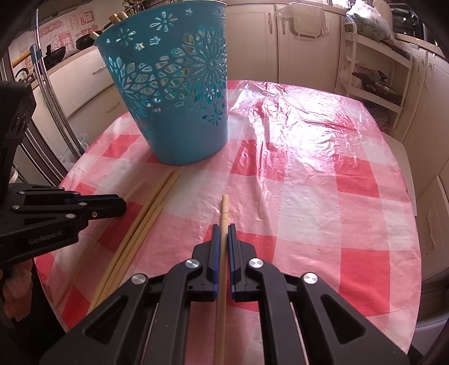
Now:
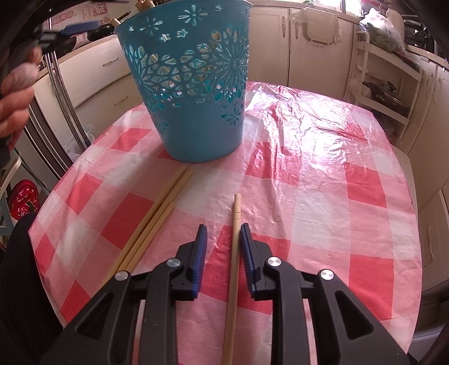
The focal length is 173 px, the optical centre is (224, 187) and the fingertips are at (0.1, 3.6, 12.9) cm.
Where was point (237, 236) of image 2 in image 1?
[225, 236]
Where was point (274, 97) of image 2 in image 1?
[260, 93]
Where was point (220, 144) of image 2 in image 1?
[204, 145]
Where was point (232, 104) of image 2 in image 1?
[212, 104]
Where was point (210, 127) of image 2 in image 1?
[192, 129]
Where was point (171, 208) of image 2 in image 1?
[158, 211]
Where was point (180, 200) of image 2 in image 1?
[167, 202]
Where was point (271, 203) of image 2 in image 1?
[256, 200]
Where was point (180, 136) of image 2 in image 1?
[164, 140]
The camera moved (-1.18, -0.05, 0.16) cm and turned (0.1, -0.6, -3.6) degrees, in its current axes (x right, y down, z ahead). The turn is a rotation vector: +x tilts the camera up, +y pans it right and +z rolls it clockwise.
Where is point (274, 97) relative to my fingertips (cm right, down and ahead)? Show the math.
In image 1: (260, 93)
Lens distortion: too large to triangulate
Depth by eye ~ 27.7 cm
Right of the camera ~ 9.1 cm
Down from the camera ~ -16.7 cm
Offset = (right, down, depth) - fingertips = (9.1, -16.7, 27.7) - (0.1, 3.6, 12.9) = (9.0, -20.3, 14.8) cm
Would the fingertips close on that exact spot? no
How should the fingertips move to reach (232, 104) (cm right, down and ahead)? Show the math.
In image 1: (212, 104)
Lens distortion: too large to triangulate
Depth by eye ~ 14.3 cm
Right of the camera ~ 0.7 cm
Down from the camera ~ -7.5 cm
Offset = (right, down, depth) - fingertips = (0.7, -7.5, 14.3) - (0.1, 3.6, 12.9) = (0.6, -11.1, 1.4) cm
Would the fingertips close on that exact spot? no
